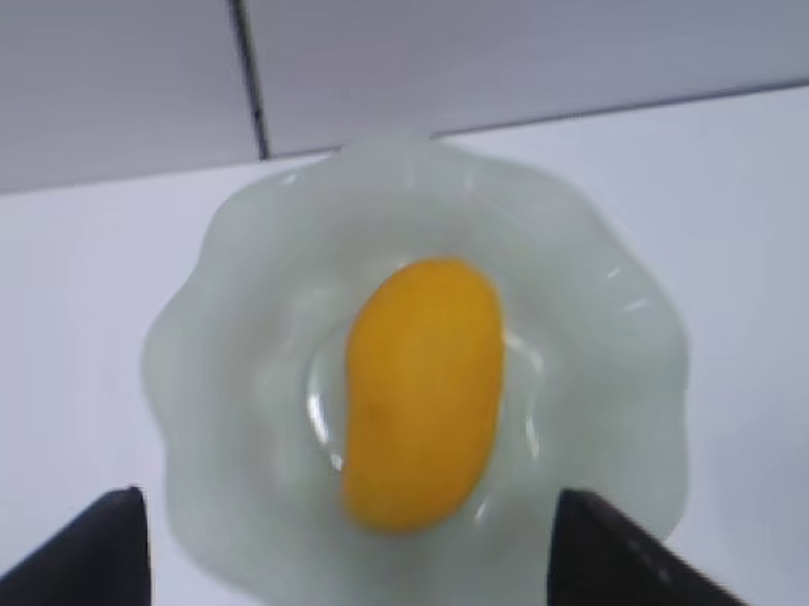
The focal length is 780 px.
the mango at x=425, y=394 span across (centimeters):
6
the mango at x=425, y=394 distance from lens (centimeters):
30
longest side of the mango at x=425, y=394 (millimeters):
111
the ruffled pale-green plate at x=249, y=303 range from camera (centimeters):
33
